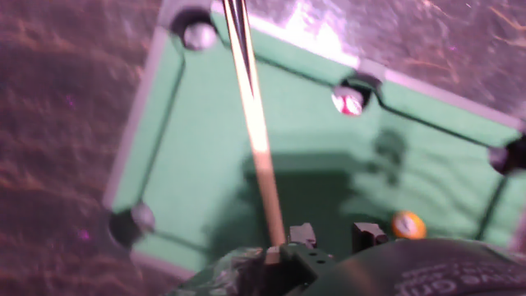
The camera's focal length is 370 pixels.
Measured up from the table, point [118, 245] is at 19 mm.
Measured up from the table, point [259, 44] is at 17 mm.
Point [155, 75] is 19 mm above the table.
